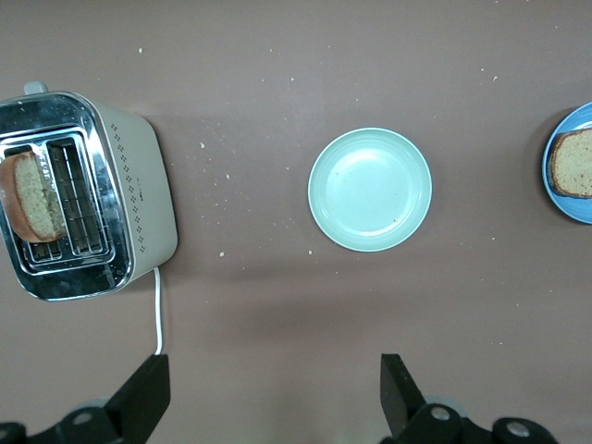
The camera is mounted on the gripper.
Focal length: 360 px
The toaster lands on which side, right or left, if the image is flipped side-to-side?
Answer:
right
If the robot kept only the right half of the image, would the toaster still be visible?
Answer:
no
